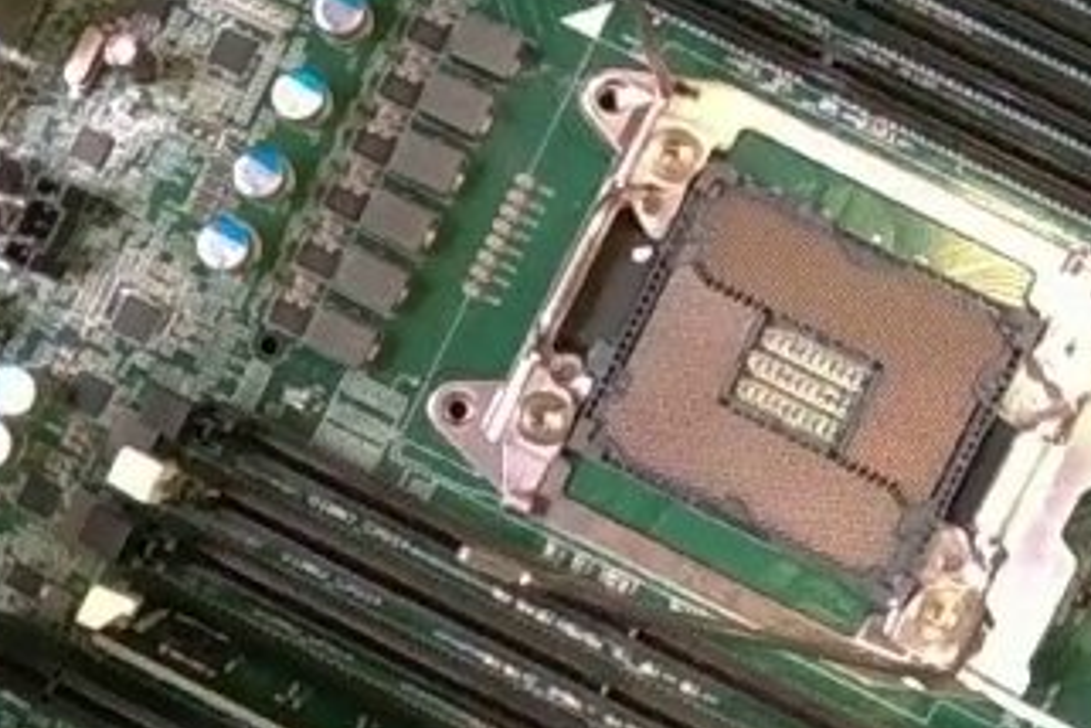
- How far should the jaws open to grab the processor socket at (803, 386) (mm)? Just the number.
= 58
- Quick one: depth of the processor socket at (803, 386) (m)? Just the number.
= 0.215
